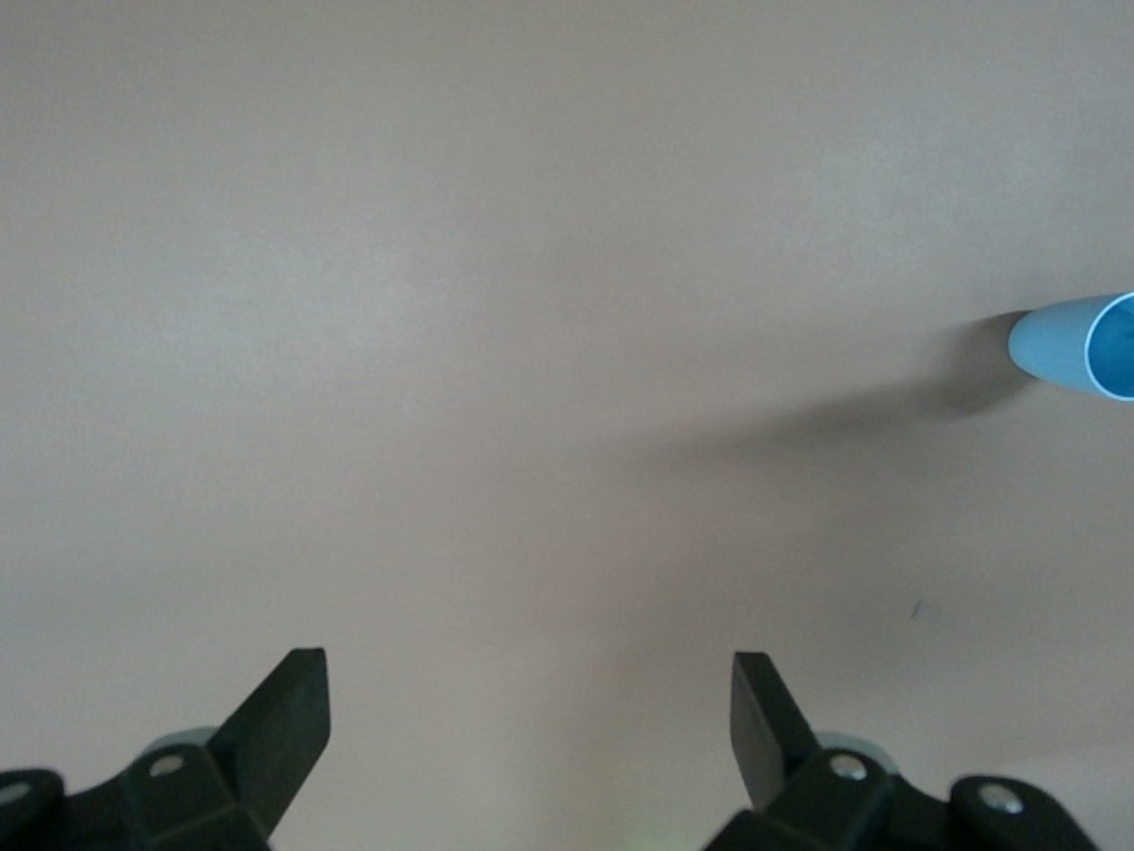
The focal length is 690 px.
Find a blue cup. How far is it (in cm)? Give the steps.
Location: (1078, 344)
Endpoints: (1071, 300), (1071, 389)
Size in pixels = 389 - 300 = 89 px
Physical size ≈ 6.7 cm
Depth = focal length * physical size / size in pixels = 690 * 6.7 / 89 = 51.9 cm
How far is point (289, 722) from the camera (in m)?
0.13
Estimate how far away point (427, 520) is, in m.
0.60
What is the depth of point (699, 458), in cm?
59.5
